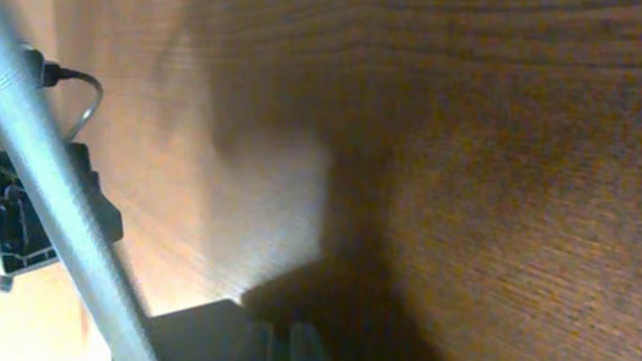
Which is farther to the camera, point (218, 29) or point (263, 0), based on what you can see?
point (218, 29)

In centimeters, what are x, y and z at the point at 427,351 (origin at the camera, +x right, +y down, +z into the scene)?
(3.8, 6.2, 18.3)

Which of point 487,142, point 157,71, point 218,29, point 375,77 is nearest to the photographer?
point 487,142

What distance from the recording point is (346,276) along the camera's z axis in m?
0.22

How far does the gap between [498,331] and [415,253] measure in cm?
3.8

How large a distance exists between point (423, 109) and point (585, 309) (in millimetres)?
77

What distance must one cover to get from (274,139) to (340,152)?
0.175 ft

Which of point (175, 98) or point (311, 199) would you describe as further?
point (175, 98)

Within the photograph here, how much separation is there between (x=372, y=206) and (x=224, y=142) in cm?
13.4

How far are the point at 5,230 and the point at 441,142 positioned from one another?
23.2 cm

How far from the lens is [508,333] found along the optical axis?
6.08 inches

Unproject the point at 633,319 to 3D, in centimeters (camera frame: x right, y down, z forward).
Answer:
(7.6, 3.4, 12.6)

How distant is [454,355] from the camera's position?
0.569ft

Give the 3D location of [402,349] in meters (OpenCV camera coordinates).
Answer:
(0.031, 0.066, 0.194)

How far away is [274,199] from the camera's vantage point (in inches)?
10.18

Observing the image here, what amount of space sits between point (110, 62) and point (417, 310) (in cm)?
45.4

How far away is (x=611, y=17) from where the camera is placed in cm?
12.1

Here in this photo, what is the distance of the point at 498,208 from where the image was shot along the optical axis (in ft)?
0.50

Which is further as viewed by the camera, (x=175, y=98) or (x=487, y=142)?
(x=175, y=98)

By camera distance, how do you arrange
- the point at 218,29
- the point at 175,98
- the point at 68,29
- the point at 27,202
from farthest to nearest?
the point at 68,29, the point at 175,98, the point at 218,29, the point at 27,202

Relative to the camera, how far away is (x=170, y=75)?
0.36m

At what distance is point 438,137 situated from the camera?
0.549 ft

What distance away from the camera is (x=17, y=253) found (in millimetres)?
255
